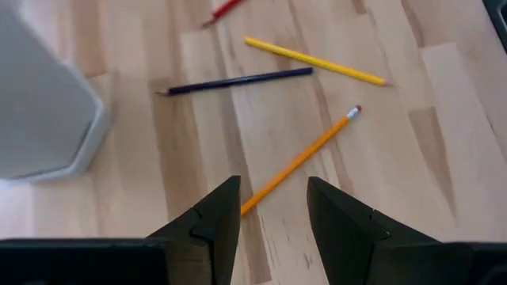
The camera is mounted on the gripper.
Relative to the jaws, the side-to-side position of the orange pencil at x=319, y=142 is 2 inches right.
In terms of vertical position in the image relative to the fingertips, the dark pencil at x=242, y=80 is further up.
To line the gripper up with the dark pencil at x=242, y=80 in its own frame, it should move 1 inch left and 1 inch up.
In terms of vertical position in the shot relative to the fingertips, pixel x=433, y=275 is further down.
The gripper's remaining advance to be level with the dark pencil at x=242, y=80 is 8 inches.
